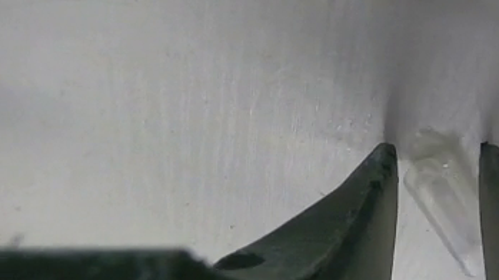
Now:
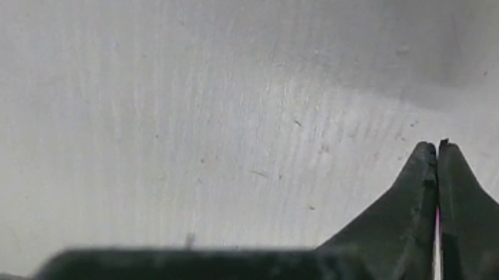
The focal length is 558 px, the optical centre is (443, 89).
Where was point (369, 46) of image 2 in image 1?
[392, 124]
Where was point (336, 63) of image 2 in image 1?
[360, 140]
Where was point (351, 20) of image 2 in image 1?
[372, 100]
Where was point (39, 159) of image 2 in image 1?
[79, 221]
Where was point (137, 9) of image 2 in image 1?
[163, 89]
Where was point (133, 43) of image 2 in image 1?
[161, 120]
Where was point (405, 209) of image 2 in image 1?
on the gripper
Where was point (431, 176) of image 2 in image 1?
on the gripper
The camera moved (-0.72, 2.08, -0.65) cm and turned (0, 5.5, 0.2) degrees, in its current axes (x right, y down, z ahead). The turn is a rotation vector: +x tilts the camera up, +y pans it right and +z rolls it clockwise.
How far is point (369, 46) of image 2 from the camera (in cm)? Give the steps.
In image 1: (392, 124)
Lens distortion: small
Without the rotation = (392, 124) rotated by (0, -5.5, -0.2) degrees = (337, 125)
Parallax in y = 125 - 46 = 79 px
Pixels from centre = 125 - 89 = 36 px
Depth = (focal length * move down - pixels from centre * move ahead) / parallax = (558 * 2.08 - 36 * (-0.65)) / 79 = (1160.64 - (-23.4)) / 79 = 1184.04 / 79 = 15.0 cm
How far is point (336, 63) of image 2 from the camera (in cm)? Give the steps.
In image 1: (360, 140)
Lens distortion: small
Without the rotation = (360, 140) rotated by (0, -5.5, -0.2) degrees = (304, 141)
Parallax in y = 141 - 63 = 78 px
Pixels from centre = 141 - 89 = 52 px
Depth = (focal length * move down - pixels from centre * move ahead) / parallax = (558 * 2.08 - 52 * (-0.65)) / 78 = (1160.64 - (-33.8)) / 78 = 1194.44 / 78 = 15.3 cm
